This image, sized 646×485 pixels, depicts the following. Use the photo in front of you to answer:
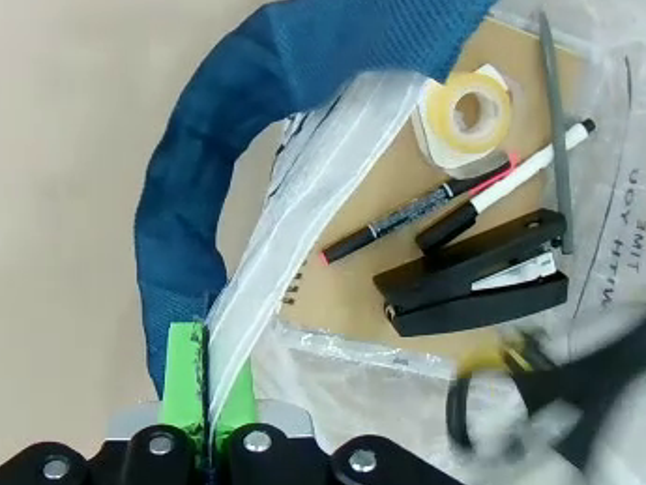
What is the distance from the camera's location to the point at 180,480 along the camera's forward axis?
0.333ft

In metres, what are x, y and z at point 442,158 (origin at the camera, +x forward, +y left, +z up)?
(0.386, -0.070, 0.048)

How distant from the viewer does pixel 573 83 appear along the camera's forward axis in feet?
1.273

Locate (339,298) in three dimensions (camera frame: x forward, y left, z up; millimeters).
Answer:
(412, -11, -34)

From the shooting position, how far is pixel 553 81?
0.391 m

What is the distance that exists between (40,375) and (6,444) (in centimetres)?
6.1

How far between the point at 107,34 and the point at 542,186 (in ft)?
0.909

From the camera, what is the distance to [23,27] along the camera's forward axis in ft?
1.190

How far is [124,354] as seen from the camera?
1.352ft

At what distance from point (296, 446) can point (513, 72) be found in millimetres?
330

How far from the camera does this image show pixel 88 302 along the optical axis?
0.402 meters

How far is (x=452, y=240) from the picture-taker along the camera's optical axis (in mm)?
407

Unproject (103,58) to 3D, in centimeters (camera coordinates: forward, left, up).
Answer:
(37.5, 12.7, 10.8)

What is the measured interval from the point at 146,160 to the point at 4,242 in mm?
104

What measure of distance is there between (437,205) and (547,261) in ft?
0.250

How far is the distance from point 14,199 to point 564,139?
0.338 m

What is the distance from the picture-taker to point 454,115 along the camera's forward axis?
1.259 ft

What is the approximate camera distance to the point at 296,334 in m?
0.414
